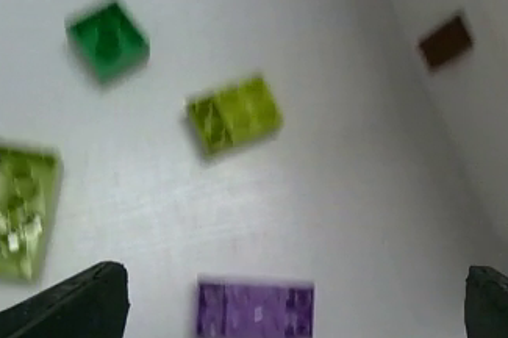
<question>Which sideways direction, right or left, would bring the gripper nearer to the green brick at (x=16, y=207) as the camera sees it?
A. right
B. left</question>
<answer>B. left</answer>
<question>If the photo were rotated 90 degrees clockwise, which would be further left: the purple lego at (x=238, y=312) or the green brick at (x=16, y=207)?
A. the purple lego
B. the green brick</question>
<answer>A. the purple lego</answer>
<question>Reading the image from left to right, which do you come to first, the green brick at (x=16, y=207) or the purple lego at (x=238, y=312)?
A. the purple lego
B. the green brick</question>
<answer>B. the green brick</answer>
